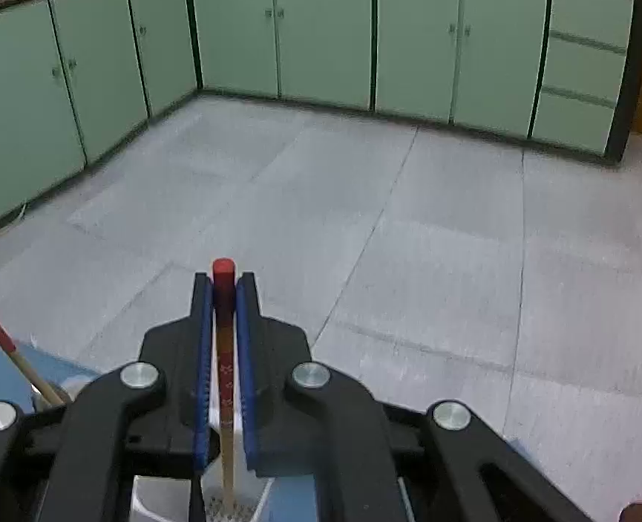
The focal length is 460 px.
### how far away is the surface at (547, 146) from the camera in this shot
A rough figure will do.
1.76m

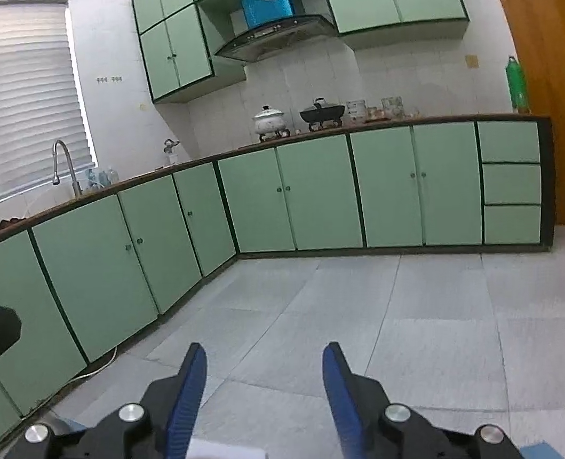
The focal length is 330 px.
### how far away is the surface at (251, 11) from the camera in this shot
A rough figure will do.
1.92m

